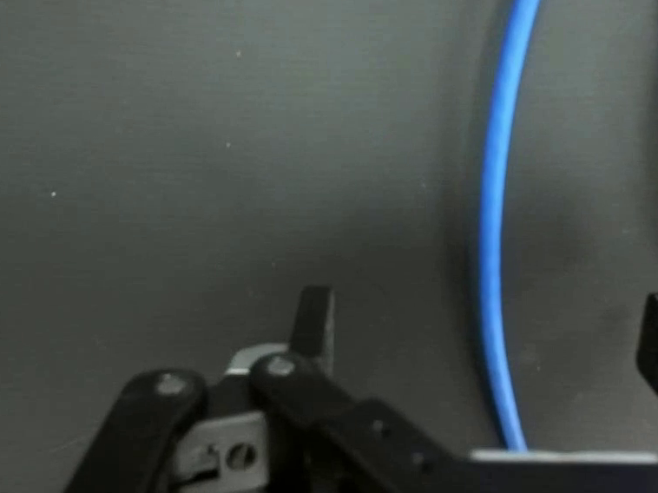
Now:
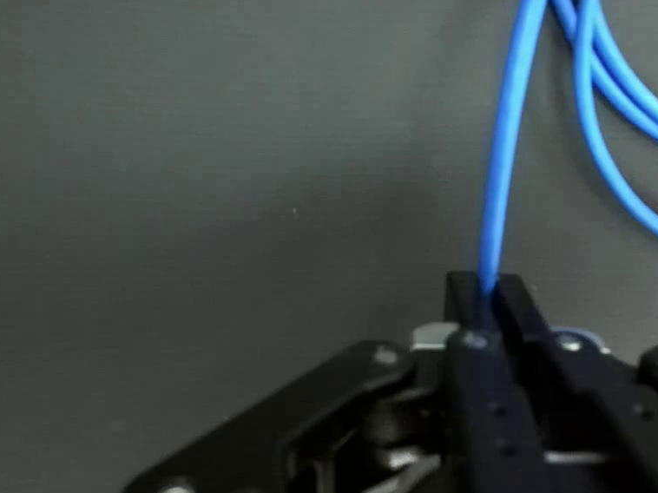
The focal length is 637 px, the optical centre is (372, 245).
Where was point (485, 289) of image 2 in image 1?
on the gripper
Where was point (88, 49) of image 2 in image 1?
[132, 306]
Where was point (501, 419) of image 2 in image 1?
on the gripper
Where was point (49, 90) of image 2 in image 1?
[85, 358]
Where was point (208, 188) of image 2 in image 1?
hidden
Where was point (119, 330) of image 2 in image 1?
out of view
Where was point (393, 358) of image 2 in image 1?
on the gripper
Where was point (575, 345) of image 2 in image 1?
on the gripper
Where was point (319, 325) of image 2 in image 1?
out of view
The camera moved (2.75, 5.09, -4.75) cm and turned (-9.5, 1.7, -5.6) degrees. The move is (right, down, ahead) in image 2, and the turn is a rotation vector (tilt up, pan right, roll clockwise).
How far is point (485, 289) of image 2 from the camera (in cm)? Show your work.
In image 1: it moves with the camera, so can't triangulate
Estimated depth: about 16.1 cm
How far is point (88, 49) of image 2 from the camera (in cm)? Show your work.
In image 1: (132, 306)
Lens distortion: small
With the camera's turn undone = (132, 306) rotated by (9.5, -1.7, 5.6) degrees = (110, 175)
Parallax in y = 175 - 49 = 126 px
Pixels from centre = 175 - 245 = -70 px
Depth = (focal length * move down - pixels from centre * move ahead) / parallax = (637 * 5.09 - (-70) * (-4.75)) / 126 = (3242.33 - 332.5) / 126 = 2909.83 / 126 = 23.1 cm
